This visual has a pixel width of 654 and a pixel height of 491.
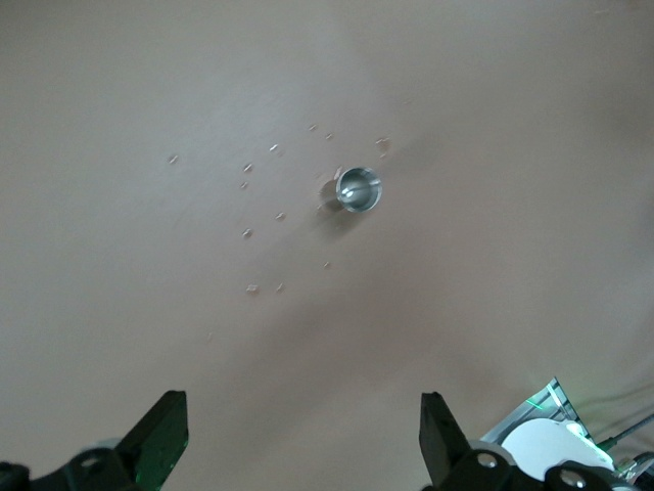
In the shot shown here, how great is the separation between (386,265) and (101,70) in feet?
1.411

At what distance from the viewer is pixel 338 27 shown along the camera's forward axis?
516 mm

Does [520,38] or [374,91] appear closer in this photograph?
[374,91]

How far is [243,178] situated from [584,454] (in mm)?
607

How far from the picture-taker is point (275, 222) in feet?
1.706

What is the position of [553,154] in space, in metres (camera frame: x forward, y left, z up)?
(0.601, -0.340, 0.144)

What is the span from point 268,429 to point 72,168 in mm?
415

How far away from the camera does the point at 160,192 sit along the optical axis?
1.597 ft

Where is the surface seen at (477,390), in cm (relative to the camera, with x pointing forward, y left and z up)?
(60.9, -22.7, -21.7)

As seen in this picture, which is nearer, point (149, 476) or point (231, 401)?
point (149, 476)

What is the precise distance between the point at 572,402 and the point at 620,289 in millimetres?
203

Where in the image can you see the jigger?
(359, 189)

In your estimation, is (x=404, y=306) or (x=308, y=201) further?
(x=404, y=306)

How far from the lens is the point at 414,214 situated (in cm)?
56.1

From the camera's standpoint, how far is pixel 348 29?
519 millimetres

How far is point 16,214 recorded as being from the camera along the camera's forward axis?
0.455 metres

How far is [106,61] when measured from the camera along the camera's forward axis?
0.461 metres

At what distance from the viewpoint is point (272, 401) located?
0.540m
